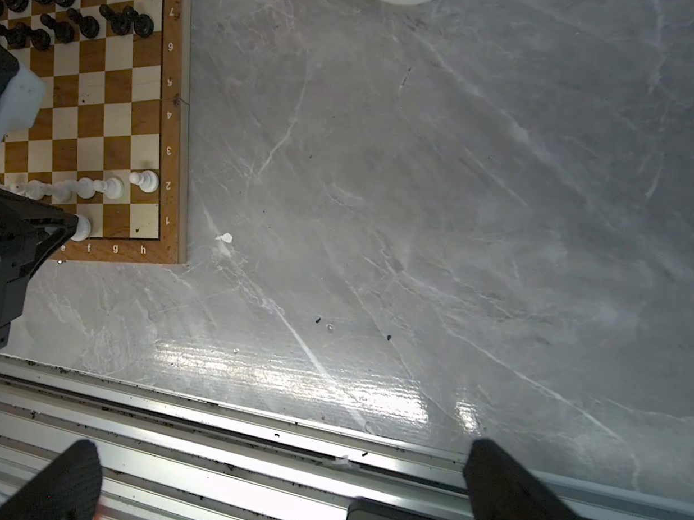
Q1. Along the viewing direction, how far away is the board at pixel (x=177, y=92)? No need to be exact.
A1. Approx. 27 centimetres.

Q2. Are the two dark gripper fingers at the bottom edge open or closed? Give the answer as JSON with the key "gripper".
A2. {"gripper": "open"}

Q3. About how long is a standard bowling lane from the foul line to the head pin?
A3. 60 feet (about 18 metres)

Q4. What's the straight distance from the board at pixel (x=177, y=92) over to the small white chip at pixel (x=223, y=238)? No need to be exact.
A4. Approx. 11 centimetres.

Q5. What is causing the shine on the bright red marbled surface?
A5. The marbled surface is grey, not red, and the shine on it looks like reflected light.

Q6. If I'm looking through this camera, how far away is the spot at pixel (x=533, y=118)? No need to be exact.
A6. Approx. 27 centimetres.

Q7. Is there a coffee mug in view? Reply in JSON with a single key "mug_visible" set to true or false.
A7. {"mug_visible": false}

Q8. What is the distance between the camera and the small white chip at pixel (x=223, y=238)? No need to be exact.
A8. Approx. 29 centimetres.

